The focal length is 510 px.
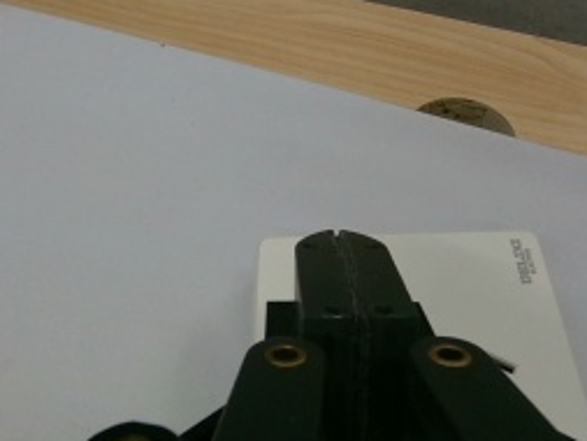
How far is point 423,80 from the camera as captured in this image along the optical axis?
0.259 metres

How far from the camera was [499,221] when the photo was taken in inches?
7.19

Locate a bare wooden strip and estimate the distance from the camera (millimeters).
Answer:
(544, 73), 257 millimeters

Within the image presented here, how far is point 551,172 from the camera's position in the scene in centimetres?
19.4

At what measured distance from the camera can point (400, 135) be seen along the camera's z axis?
0.209 meters

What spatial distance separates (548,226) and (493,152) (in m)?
0.038

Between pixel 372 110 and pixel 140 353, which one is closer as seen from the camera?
pixel 140 353

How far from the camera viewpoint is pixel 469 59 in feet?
0.874

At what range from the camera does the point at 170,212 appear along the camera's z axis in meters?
0.194

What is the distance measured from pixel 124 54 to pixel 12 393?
165 mm

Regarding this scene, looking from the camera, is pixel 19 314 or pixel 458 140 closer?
pixel 19 314

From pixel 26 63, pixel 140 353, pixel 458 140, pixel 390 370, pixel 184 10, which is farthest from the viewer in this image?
pixel 184 10

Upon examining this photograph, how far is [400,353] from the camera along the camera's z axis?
0.254 ft

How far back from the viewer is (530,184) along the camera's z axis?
0.629ft

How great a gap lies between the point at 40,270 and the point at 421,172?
147 mm

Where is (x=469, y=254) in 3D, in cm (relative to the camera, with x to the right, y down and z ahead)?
(5.2, 1.0, 14.9)

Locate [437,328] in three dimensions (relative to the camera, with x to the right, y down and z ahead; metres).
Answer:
(0.039, 0.029, 0.136)

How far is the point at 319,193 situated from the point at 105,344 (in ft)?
0.306

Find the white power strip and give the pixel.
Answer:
(483, 300)
